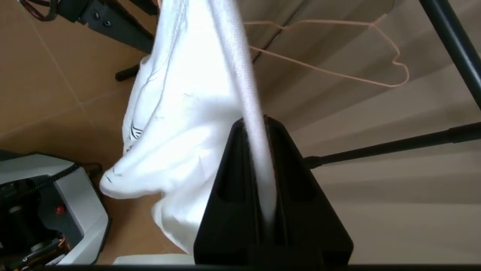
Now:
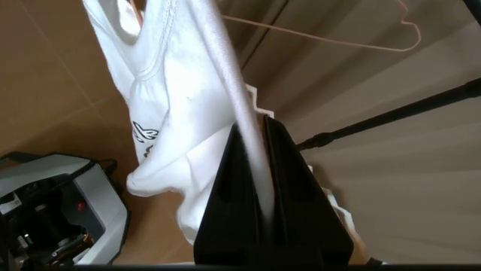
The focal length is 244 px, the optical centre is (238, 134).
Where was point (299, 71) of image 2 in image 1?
[291, 90]
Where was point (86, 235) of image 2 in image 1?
[61, 240]
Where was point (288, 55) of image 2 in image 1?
[282, 74]
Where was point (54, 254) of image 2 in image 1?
[24, 260]
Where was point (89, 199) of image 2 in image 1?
[69, 203]
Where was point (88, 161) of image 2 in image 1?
[72, 163]
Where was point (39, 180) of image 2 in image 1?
[17, 180]
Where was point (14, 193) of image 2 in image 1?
out of view
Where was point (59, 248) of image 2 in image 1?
[32, 253]
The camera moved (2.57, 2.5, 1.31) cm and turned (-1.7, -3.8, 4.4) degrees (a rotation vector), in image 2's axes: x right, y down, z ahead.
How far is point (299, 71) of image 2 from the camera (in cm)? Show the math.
In image 1: (291, 90)
Lens distortion: small
Corrected for the turn = (291, 90) rotated by (1.7, 3.8, -4.4) degrees = (305, 77)
Parallax in x = 305 - 299 = 6 px, too small to triangulate
Depth ≈ 106.8 cm
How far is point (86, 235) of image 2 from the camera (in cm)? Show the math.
In image 1: (61, 240)
Lens distortion: small
Corrected for the turn = (61, 240) rotated by (1.7, 3.8, -4.4) degrees = (94, 239)
Parallax in x = 94 - 86 = 8 px, too small to triangulate
Depth ≈ 89.9 cm
